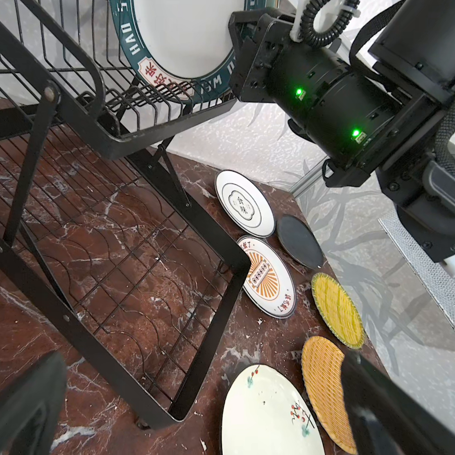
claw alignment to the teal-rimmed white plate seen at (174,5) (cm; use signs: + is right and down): -3.8, -14.7
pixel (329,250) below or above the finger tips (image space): above
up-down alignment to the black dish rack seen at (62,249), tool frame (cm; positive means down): 12.9
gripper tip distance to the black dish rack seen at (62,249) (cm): 34.6
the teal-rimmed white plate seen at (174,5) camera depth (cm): 35.0
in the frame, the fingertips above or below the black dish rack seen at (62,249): below
